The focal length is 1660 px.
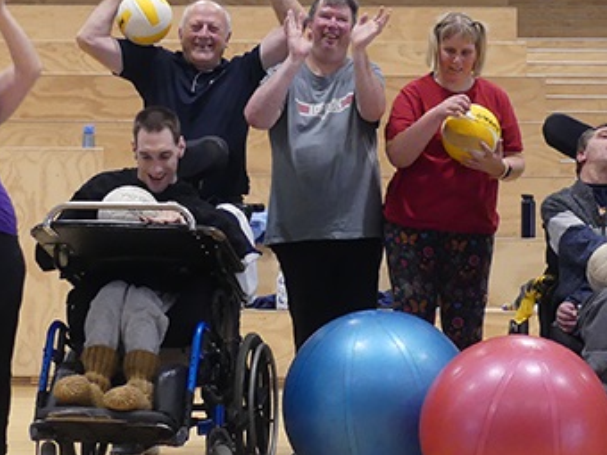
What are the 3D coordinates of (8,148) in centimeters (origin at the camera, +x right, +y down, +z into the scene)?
(-134, -36, 756)

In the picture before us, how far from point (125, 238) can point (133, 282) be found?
145 millimetres

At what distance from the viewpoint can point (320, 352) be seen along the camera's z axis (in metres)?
4.22

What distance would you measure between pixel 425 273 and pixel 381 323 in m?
0.44

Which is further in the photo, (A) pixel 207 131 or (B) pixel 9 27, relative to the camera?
(A) pixel 207 131

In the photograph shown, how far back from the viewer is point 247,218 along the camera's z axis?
182 inches

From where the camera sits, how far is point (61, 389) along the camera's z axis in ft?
13.2

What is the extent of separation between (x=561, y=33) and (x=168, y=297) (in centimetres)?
878

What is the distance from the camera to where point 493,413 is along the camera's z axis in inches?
148

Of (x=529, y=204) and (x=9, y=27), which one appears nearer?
(x=9, y=27)

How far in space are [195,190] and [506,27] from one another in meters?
6.55

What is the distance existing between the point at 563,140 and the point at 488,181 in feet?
1.07

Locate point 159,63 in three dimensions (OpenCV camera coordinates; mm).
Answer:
(-419, -480, 4848)

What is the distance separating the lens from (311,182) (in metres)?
4.60

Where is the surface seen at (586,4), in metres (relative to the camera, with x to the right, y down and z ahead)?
(2.26, -1.78, 13.23)

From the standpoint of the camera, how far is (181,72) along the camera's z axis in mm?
4843

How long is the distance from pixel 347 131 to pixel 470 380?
1041mm

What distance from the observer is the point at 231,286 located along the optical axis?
4441 mm

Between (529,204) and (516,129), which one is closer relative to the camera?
(516,129)

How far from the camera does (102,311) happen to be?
4199 mm

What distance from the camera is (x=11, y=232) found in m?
4.25

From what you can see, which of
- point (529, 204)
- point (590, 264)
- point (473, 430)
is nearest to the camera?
point (473, 430)

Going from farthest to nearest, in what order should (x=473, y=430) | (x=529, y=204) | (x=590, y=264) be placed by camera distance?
1. (x=529, y=204)
2. (x=590, y=264)
3. (x=473, y=430)
